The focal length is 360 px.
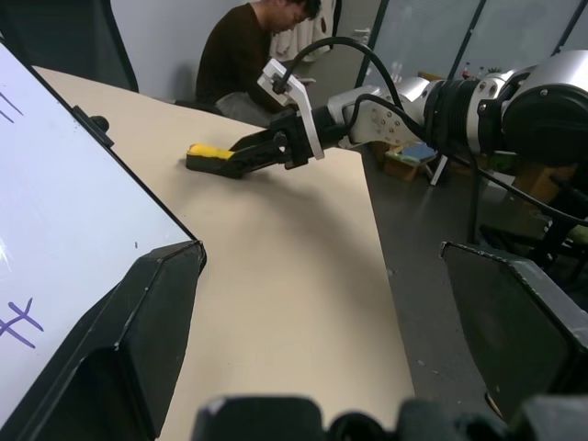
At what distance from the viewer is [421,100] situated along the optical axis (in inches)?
13.78

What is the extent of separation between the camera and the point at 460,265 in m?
0.096

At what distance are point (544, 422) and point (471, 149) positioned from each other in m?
0.324

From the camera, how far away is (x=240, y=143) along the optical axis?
438 millimetres

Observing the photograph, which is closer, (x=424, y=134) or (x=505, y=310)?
(x=505, y=310)

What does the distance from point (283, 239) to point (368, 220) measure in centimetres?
12.5

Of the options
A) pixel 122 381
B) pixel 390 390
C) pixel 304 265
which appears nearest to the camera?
pixel 122 381

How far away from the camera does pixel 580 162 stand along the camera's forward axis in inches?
10.58

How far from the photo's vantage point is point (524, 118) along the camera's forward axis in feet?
0.906

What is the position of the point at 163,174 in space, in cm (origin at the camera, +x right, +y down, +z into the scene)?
(-15.0, -5.5, 41.7)

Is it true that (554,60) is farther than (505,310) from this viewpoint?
Yes

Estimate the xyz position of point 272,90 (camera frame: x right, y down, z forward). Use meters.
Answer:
(-0.022, -0.138, 0.380)

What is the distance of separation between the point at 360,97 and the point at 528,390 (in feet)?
1.159

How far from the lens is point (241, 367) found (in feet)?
0.729

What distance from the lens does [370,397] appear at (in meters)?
0.228

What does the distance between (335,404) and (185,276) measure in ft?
0.552

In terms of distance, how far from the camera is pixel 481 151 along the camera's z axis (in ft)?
1.062

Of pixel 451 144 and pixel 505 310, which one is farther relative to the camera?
pixel 451 144

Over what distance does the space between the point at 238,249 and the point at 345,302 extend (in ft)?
0.347

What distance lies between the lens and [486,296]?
80 millimetres

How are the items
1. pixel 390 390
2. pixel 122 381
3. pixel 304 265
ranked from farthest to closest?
1. pixel 304 265
2. pixel 390 390
3. pixel 122 381

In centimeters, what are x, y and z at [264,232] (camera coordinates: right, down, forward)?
(-2.9, 1.1, 35.9)

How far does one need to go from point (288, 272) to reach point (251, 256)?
0.118ft
